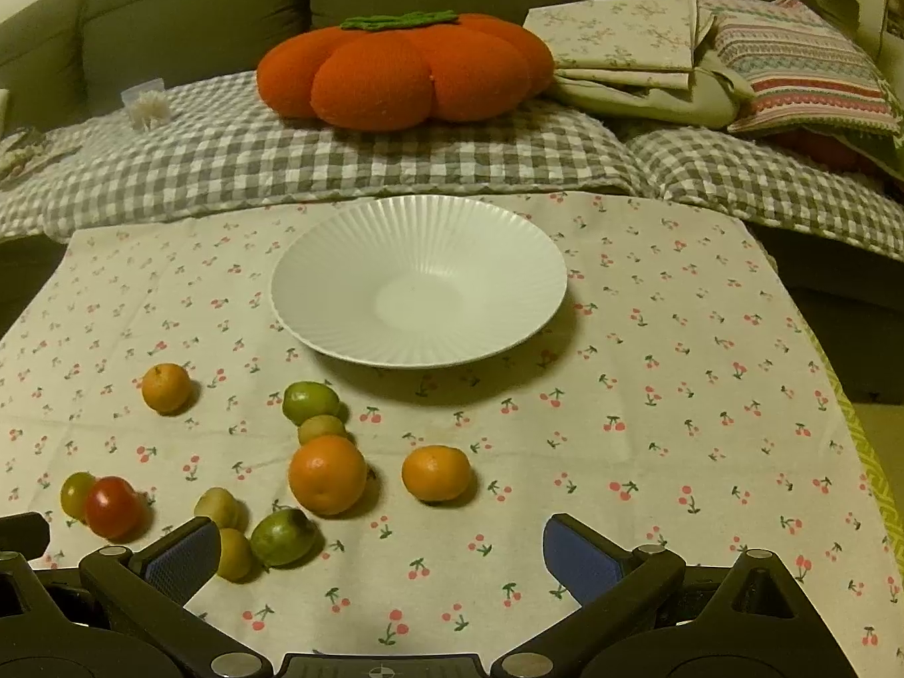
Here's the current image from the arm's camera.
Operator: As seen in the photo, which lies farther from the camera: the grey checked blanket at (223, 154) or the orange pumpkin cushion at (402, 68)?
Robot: grey checked blanket
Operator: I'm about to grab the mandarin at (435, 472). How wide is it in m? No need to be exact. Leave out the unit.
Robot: 0.04
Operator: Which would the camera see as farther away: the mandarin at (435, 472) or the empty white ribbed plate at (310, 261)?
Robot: empty white ribbed plate
